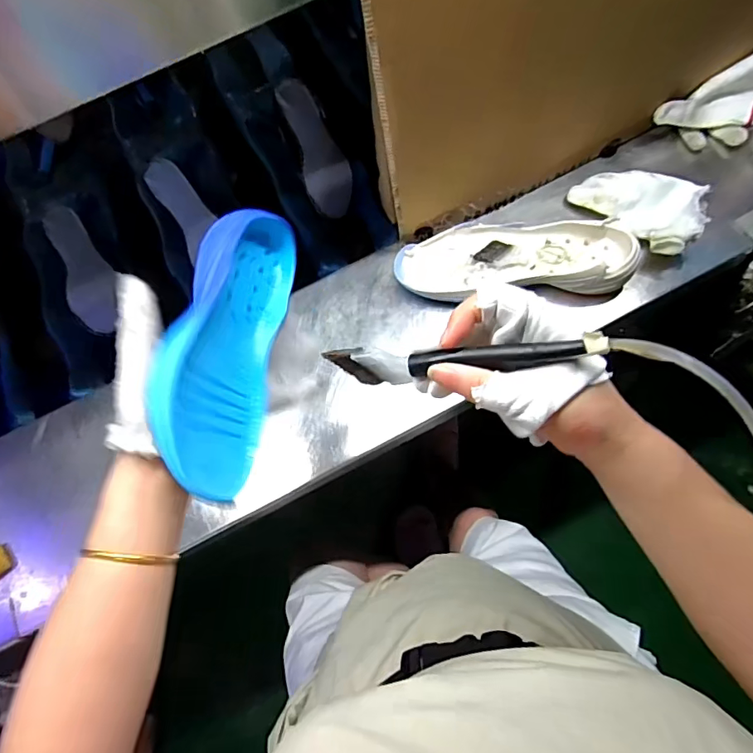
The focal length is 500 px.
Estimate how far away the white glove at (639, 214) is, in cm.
63.8
